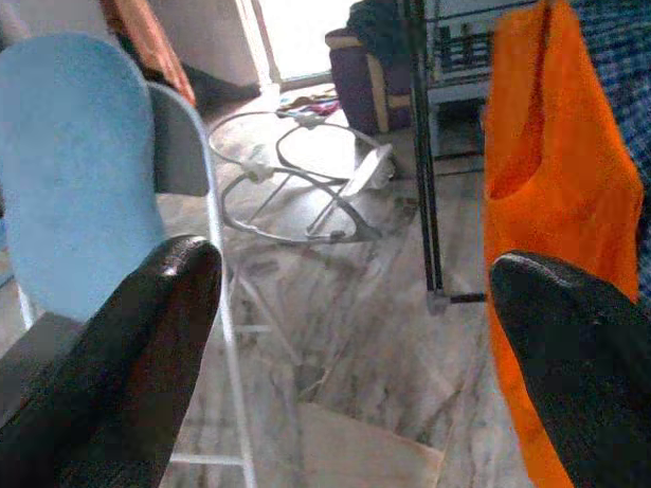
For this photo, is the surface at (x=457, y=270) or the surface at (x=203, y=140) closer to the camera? the surface at (x=203, y=140)
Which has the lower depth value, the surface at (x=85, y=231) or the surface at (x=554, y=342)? the surface at (x=554, y=342)
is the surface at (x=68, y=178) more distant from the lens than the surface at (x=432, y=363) no
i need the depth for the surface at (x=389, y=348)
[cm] 107.2 centimeters
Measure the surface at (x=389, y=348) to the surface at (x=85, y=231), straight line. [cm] 72.5 centimeters
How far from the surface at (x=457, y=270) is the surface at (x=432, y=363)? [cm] 32.9 centimeters
